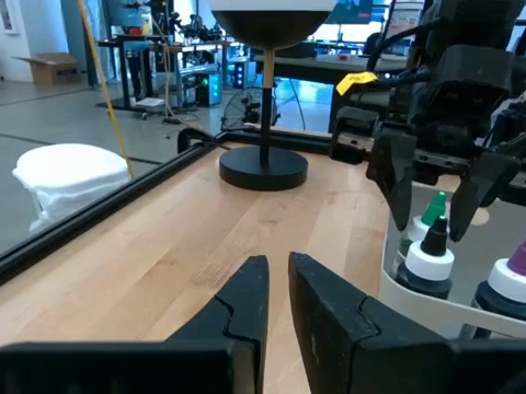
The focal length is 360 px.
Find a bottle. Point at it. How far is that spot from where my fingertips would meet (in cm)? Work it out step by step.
Where the fingertips would meet: pixel (275, 262), depth ≈ 11.0 cm
Bottle: pixel (423, 271), depth ≈ 23.2 cm
Forward = object depth - fingertip depth = 23.2 - 11.0 = 12.2 cm
Right of the fingertips ≈ 10.9 cm
Down from the fingertips ≈ 2.8 cm
Distance = √(forward² + right² + down²) = √(12.2² + 10.9² + 2.8²) = 16.6 cm
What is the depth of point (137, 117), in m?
4.272
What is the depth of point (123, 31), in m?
4.204
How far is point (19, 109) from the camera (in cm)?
438.1
